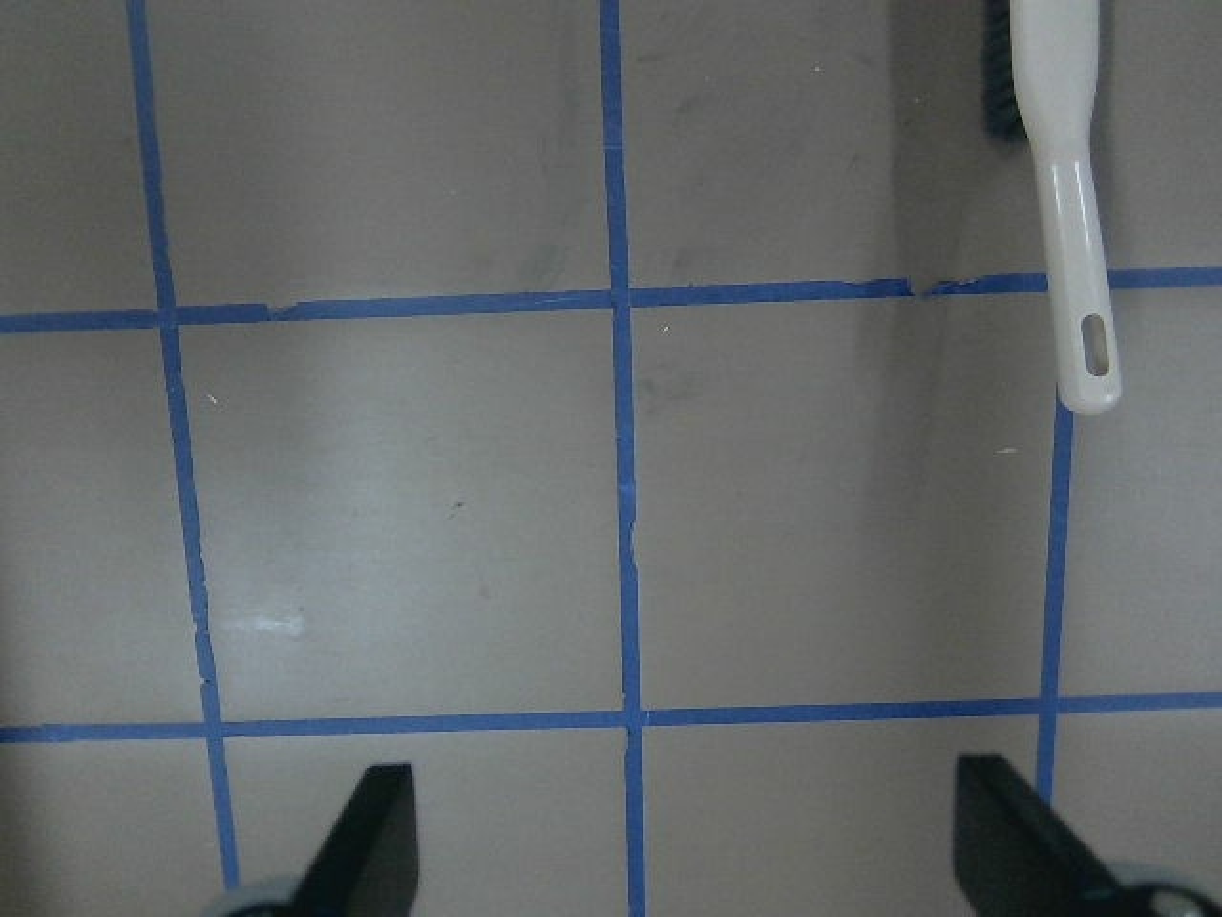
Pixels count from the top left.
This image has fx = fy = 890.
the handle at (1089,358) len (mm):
121
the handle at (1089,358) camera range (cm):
39.1
